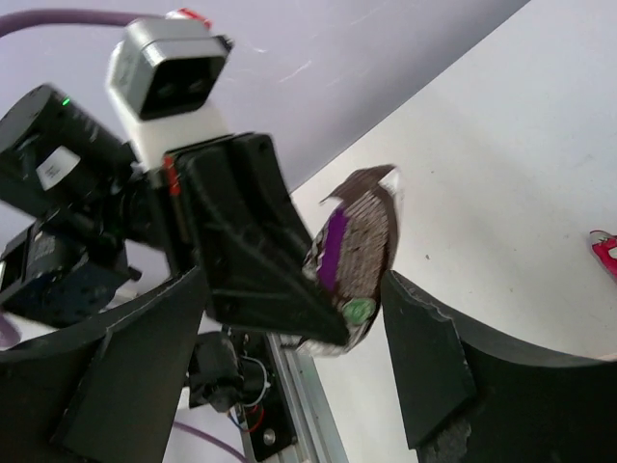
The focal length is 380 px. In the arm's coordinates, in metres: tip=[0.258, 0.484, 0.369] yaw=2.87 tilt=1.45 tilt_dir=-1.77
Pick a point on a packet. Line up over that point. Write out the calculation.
Packet: at (352, 251)
Where the gripper would land: (351, 314)
Gap right in the picture ~ 0.015 m
Gap up in the picture ~ 0.019 m
Picture right, in the arm's axes = (cos(yaw), sin(yaw)) = (cos(2.87), sin(2.87)) = (-0.963, 0.268)
Picture up, in the arm's axes = (-sin(yaw), cos(yaw)) = (-0.268, -0.963)
Move = gap right * picture right + gap up * picture up = 0.015 * (-0.963, 0.268) + 0.019 * (-0.268, -0.963) = (-0.020, -0.014) m
Target = tip + move = (0.258, 0.484) + (-0.020, -0.014) = (0.238, 0.470) m
Length of the move = sqrt((-0.020)**2 + (-0.014)**2) = 0.024 m
Already lined up (within 0.02 m)? 0.024 >= 0.02, so no
